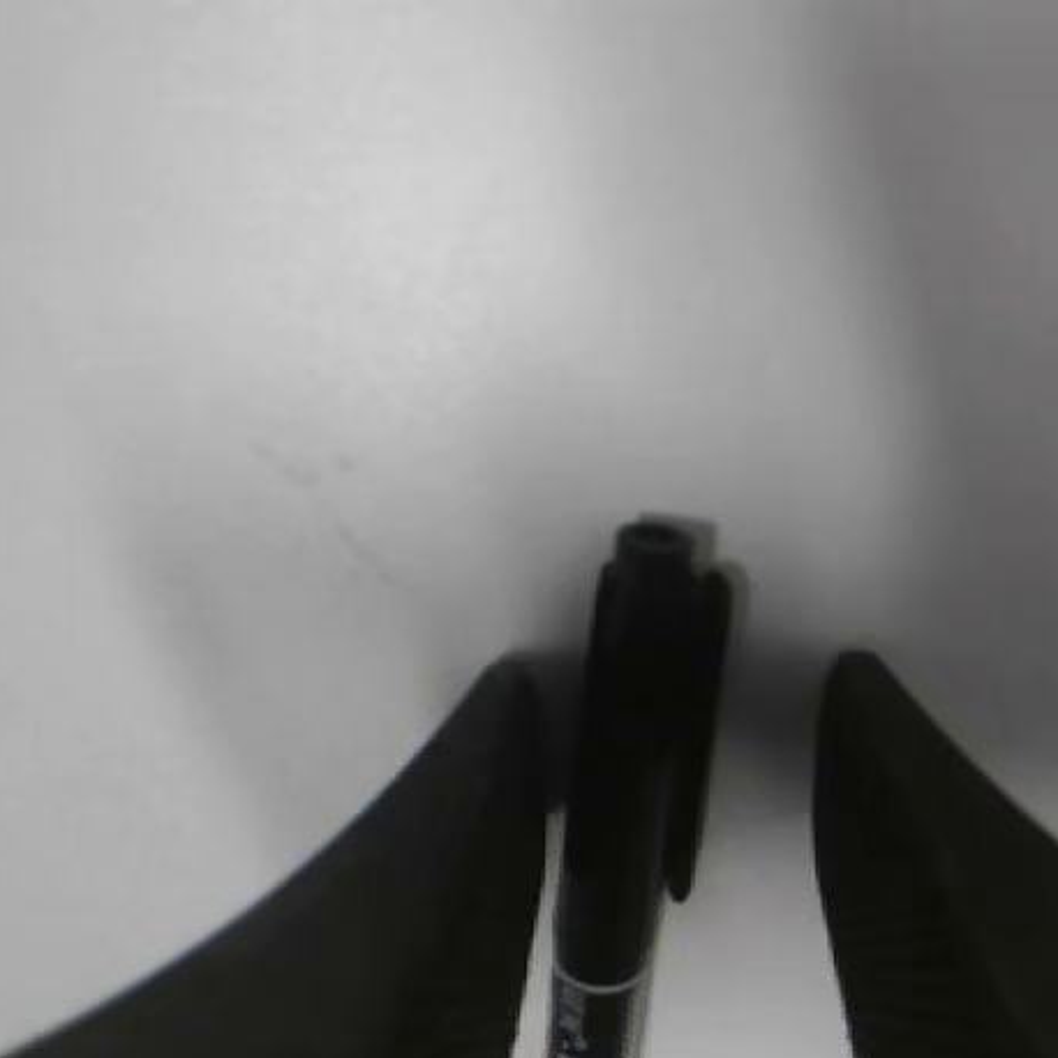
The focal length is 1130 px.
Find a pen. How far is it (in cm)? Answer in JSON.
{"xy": [661, 613], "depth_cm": 10.6}
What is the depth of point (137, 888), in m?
0.12
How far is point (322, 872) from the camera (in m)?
0.08
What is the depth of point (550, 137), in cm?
9.7
